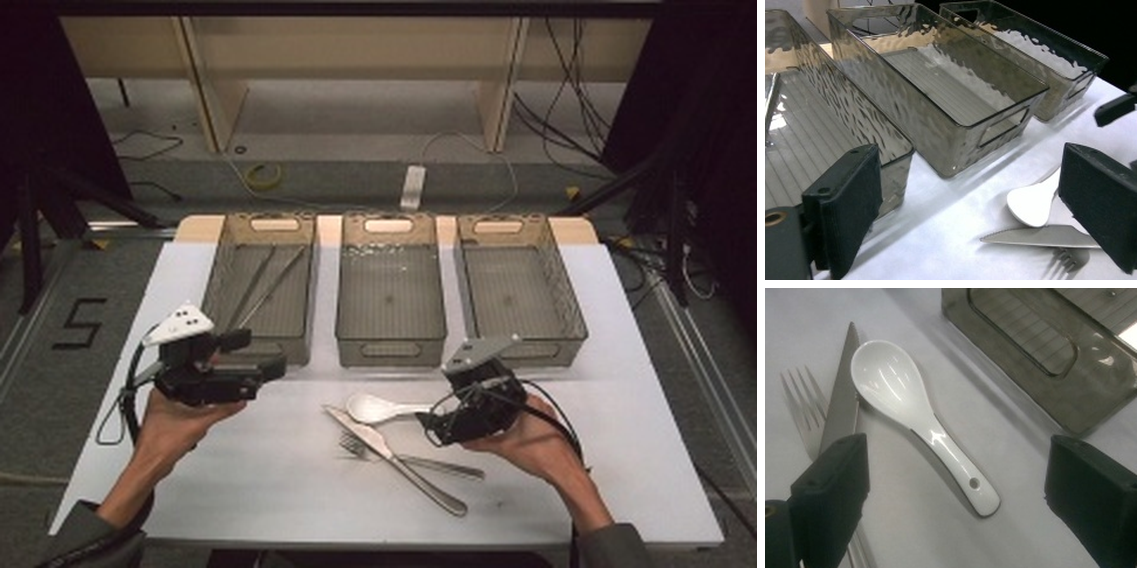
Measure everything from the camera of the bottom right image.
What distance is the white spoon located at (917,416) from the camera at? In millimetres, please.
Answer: About 183mm
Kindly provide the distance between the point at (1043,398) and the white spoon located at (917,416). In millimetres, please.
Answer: About 83mm
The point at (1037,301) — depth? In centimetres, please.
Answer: About 14.6cm
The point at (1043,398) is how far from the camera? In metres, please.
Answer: About 0.188m
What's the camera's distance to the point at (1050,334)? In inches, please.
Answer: About 8.9in
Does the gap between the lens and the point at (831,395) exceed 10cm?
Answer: Yes
